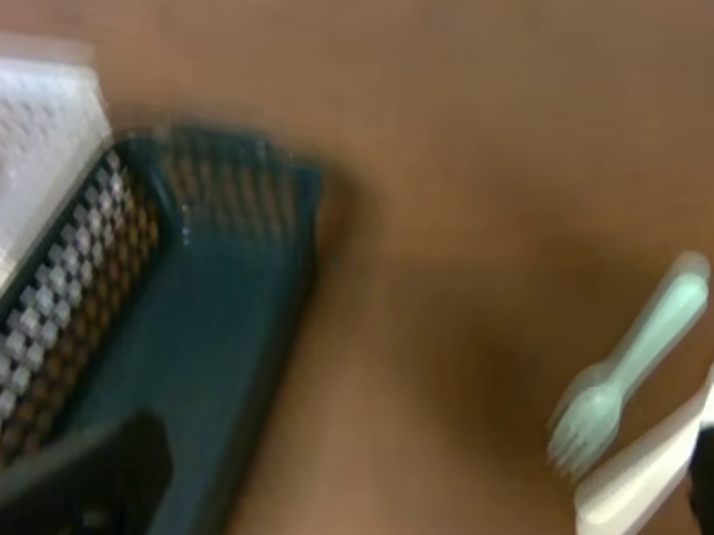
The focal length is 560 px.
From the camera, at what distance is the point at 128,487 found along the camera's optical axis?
0.090 m

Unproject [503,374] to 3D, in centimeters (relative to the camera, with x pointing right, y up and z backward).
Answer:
(8.7, -6.3, -32.3)

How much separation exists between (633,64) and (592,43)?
0.039 m

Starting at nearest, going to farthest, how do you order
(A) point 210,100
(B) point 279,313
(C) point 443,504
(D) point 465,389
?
(C) point 443,504, (D) point 465,389, (B) point 279,313, (A) point 210,100

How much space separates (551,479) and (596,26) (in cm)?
37.6

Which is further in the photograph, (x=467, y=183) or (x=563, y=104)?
(x=563, y=104)

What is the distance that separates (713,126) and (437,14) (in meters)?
0.245

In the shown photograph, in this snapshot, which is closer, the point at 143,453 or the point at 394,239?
the point at 143,453

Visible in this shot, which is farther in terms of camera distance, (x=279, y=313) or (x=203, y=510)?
(x=279, y=313)

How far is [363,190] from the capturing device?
0.393 meters

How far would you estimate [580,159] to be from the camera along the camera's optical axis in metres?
0.391

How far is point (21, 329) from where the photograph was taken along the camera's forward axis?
0.305 meters

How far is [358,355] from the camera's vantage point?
33.7cm

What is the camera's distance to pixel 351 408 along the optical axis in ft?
1.060

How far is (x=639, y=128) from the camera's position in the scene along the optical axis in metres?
0.401

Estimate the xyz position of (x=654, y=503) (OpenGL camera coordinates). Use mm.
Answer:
(159, -126, -283)

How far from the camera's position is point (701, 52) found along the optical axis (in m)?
0.433

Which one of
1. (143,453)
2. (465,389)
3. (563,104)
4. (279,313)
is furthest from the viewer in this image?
(563,104)

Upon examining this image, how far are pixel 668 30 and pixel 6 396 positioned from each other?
0.540m

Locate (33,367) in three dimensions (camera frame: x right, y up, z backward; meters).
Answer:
(-0.169, -0.052, -0.316)

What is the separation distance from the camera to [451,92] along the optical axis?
0.432 meters

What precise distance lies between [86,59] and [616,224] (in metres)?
0.433

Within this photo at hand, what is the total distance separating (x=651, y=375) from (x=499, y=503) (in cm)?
11.8
